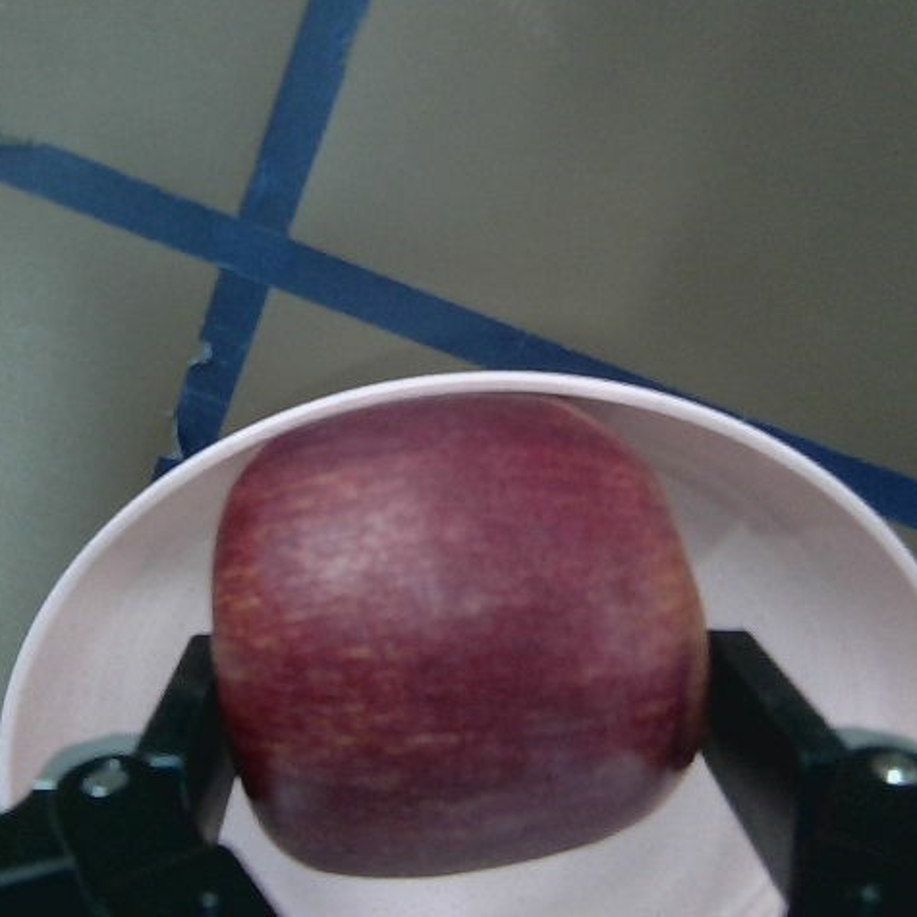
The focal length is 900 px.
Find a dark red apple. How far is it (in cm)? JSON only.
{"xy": [458, 626], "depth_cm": 11.2}
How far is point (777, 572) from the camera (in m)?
0.178
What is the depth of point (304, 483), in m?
0.123
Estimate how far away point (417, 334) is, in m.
0.174
